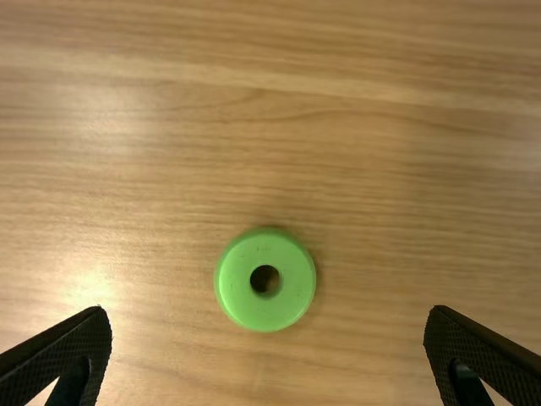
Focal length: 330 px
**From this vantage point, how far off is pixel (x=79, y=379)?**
It's about 8.3 cm away.

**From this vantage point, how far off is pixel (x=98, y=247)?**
It's about 18.2 cm away.

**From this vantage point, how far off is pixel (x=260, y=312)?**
It's about 16.2 cm away.

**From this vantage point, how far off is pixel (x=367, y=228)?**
It's about 18.7 cm away.

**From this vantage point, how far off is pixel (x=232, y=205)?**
It's about 18.6 cm away.

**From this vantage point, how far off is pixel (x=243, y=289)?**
It's about 16.3 cm away.

